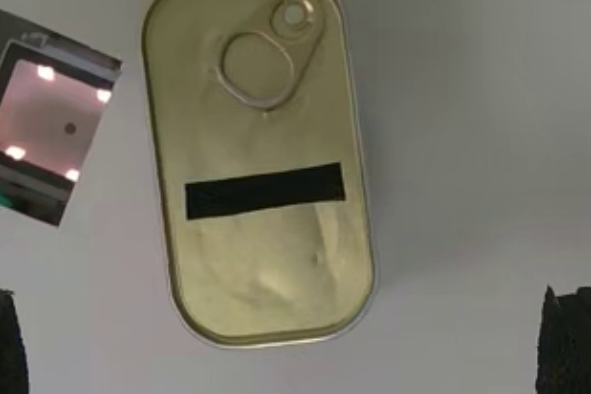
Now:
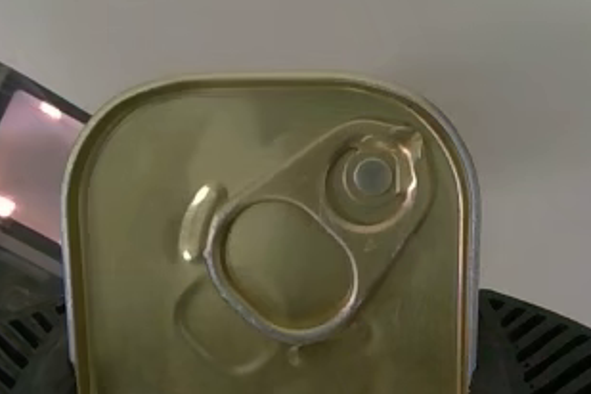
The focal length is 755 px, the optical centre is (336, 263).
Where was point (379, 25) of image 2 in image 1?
out of view
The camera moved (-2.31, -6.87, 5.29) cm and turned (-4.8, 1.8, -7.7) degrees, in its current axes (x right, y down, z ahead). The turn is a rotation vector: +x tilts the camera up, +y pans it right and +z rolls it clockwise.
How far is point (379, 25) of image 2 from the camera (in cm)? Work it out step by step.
Same point in image 1: out of view, so can't triangulate
Estimated depth ≈ 18.1 cm
